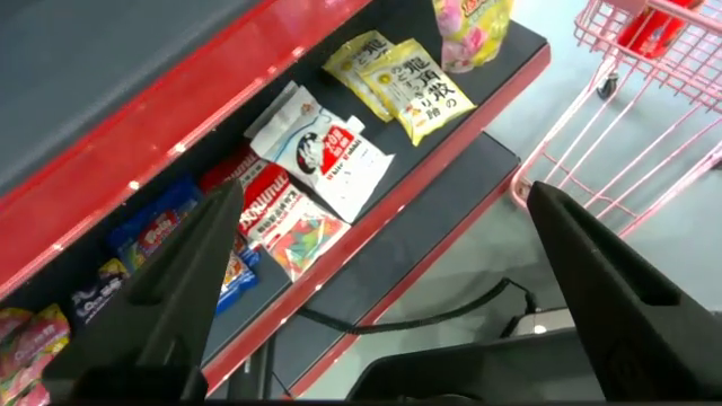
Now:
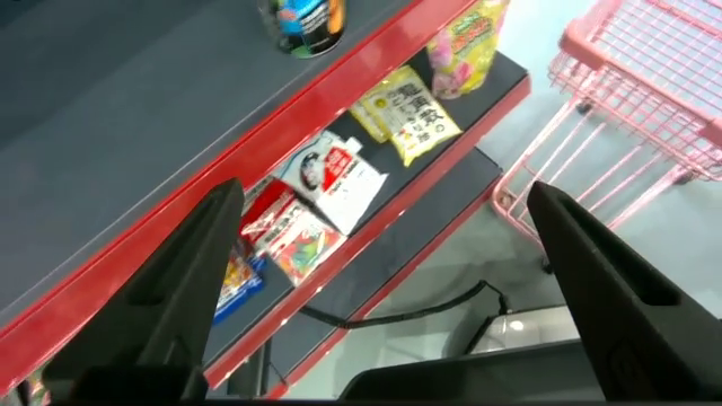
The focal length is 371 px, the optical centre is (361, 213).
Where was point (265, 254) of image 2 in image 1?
[259, 246]
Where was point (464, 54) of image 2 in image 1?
[476, 18]
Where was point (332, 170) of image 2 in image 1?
[332, 151]
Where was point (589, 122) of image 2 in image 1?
[611, 107]
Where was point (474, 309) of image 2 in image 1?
[495, 312]
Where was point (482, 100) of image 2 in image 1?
[497, 72]
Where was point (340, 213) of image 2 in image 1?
[341, 199]
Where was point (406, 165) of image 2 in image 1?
[415, 144]
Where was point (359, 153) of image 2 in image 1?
[362, 133]
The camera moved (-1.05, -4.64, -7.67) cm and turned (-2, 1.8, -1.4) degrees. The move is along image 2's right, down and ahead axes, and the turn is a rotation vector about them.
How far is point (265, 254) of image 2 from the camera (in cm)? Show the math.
Same point in image 1: (259, 246)
Lens distortion: small
With the camera's turn undone = (259, 246) rotated by (2, -1.8, 1.4) degrees = (246, 231)
Parallax in y = 231 − 254 = -23 px
Pixels from centre = 231 − 213 = 18 px
Depth = (focal length × move down − pixels from centre × move ahead) ÷ parallax = (371 × (-4.64) − 18 × (-7.67)) ÷ (-23) = (-1721.44 − (-138.06)) ÷ (-23) = -1583.38 ÷ (-23) = 68.8 cm
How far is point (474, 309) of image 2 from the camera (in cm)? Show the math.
Same point in image 1: (495, 312)
Lens distortion: small
With the camera's turn undone = (495, 312) rotated by (2, -1.8, 1.4) degrees = (479, 300)
Parallax in y = 300 − 309 = -9 px, too small to triangulate
Depth ≈ 109.8 cm
